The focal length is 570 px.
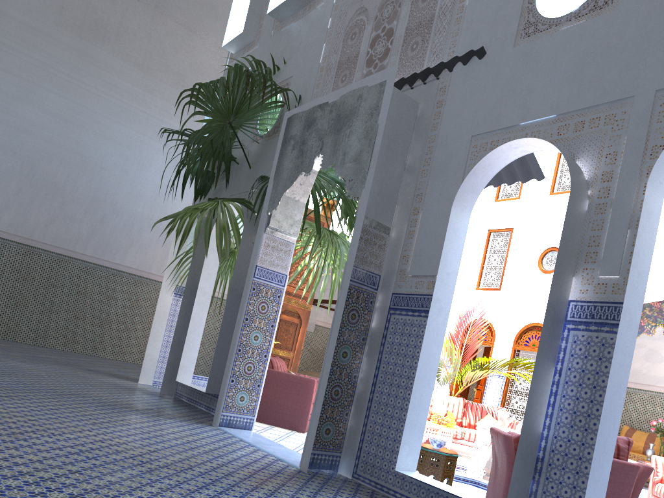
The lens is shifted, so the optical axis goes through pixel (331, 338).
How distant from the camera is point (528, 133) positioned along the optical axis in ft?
9.15

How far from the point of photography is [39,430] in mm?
2722

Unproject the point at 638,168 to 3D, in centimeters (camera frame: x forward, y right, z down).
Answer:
(231, 124, -69)

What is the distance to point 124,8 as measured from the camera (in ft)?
26.9

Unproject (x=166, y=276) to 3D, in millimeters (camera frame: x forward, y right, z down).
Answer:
(6018, -1748, -659)

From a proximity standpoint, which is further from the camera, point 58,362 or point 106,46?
point 106,46

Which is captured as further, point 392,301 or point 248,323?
point 248,323

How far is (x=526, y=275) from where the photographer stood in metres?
8.14

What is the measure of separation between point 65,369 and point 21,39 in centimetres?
480

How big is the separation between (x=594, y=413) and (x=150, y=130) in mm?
8110

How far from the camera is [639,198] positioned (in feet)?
7.50

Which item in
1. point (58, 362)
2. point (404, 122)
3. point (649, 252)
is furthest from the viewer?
point (58, 362)

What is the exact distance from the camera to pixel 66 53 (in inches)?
307

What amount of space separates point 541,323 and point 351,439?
527 centimetres

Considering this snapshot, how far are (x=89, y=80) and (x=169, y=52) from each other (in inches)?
52.8

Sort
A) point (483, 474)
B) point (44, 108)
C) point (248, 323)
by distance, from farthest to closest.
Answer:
point (44, 108)
point (483, 474)
point (248, 323)

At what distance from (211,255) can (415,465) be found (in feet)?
10.4

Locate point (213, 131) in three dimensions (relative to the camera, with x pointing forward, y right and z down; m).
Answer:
(4.89, -1.02, -1.78)

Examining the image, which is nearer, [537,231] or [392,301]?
[392,301]

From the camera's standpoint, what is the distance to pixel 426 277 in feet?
10.3

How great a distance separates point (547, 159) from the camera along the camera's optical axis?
8273 mm

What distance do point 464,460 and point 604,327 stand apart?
451cm

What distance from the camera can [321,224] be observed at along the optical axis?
7115 millimetres
